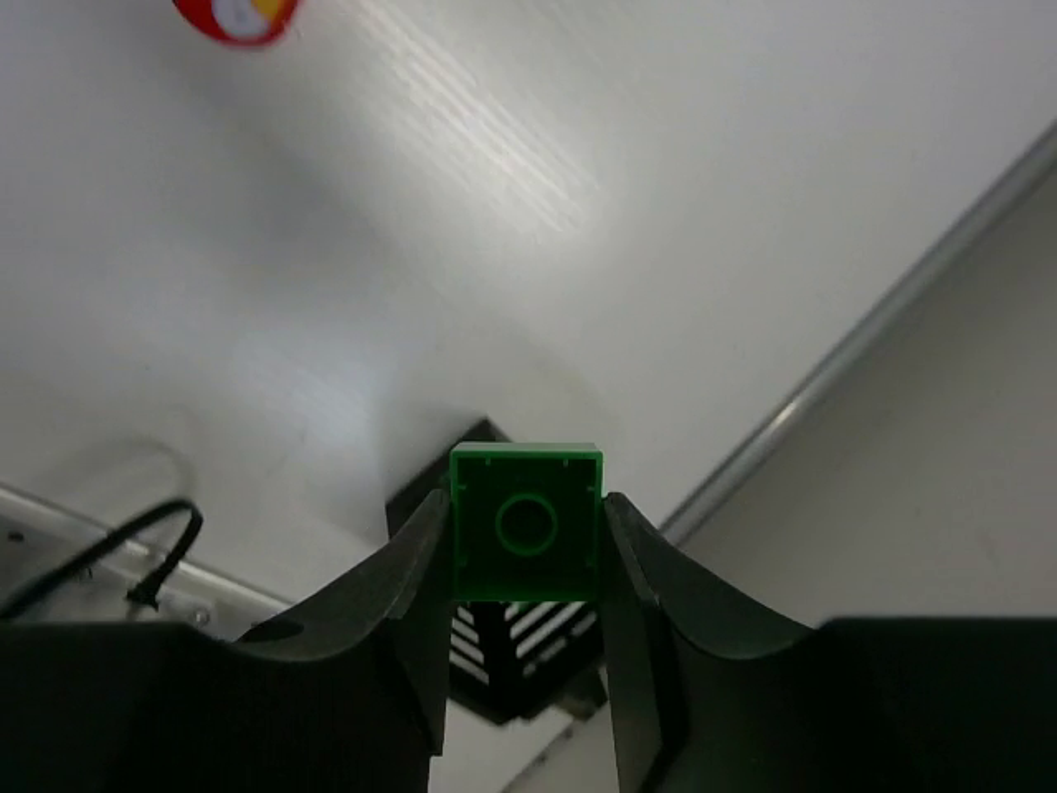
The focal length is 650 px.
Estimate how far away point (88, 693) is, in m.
0.032
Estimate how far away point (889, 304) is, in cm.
38.8
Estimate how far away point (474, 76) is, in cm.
26.6
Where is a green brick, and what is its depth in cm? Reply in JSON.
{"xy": [526, 499], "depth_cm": 14.0}
